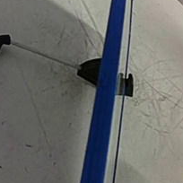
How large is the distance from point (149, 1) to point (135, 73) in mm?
193

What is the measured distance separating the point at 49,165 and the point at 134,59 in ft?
0.70

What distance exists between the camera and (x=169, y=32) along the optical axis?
1.727 ft

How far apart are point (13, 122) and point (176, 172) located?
8.47 inches

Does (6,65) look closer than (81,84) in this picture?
Yes

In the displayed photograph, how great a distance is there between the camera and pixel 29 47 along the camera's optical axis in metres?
0.34

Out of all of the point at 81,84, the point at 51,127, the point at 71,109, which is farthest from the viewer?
the point at 81,84

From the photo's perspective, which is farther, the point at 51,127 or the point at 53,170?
the point at 51,127

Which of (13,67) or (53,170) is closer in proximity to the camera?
(53,170)

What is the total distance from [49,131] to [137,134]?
118mm

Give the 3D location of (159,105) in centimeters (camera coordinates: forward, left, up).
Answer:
(41.3, -9.3, -1.9)

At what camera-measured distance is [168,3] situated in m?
0.58

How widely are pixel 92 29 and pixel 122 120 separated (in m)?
0.13

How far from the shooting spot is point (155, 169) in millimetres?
352

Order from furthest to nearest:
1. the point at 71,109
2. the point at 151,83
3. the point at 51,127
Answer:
the point at 151,83 → the point at 71,109 → the point at 51,127

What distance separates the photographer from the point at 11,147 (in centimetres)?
27.0

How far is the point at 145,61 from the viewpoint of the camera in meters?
0.45

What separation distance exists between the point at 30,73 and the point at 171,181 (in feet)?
0.70

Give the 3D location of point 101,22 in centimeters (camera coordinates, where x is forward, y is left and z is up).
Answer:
(43.2, -1.5, 9.9)

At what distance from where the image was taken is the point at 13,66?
0.31 m

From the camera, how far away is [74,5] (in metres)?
0.42

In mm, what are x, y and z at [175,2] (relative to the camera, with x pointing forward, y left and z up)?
(606, -176, 187)

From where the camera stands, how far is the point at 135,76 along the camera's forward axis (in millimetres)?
415
